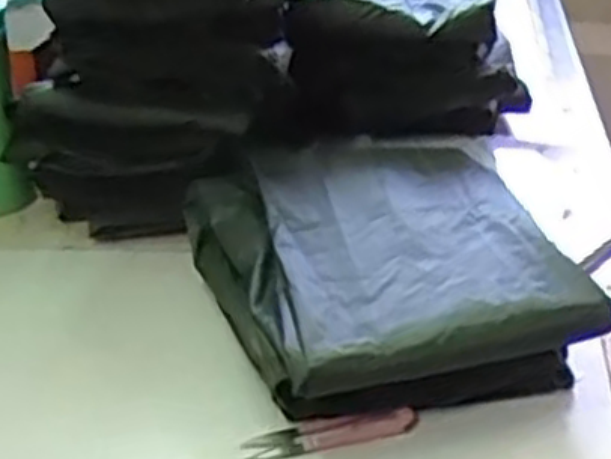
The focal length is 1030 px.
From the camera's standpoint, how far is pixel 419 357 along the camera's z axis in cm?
61.1

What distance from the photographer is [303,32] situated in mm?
858

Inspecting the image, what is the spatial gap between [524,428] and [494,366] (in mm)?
45

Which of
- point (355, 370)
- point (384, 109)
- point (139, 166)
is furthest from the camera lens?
point (384, 109)

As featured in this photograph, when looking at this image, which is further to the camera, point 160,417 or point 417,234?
point 417,234

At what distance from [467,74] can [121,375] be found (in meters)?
0.445

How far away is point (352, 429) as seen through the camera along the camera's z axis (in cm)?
62.6

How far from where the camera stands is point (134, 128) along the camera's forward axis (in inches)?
31.83

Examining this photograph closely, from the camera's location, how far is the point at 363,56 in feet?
2.910

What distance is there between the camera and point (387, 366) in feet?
1.984

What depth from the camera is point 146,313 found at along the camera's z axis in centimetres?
76.4

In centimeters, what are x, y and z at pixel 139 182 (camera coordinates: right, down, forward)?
(-13.3, -3.7, 82.3)

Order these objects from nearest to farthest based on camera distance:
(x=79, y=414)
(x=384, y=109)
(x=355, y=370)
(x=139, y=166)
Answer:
(x=355, y=370), (x=79, y=414), (x=139, y=166), (x=384, y=109)

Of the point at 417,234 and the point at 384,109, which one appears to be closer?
the point at 417,234

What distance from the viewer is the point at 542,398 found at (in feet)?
2.150

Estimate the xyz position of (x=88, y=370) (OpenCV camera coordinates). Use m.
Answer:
(-0.147, 0.096, 0.702)

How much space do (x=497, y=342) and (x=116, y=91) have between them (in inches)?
14.20

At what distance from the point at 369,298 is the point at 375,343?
0.045m

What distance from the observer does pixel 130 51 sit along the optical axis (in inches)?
31.32

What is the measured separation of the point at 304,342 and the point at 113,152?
28.6cm

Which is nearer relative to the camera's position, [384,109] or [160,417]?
[160,417]

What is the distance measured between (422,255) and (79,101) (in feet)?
0.998

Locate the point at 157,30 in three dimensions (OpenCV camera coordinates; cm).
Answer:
(-11.4, -15.3, 78.9)
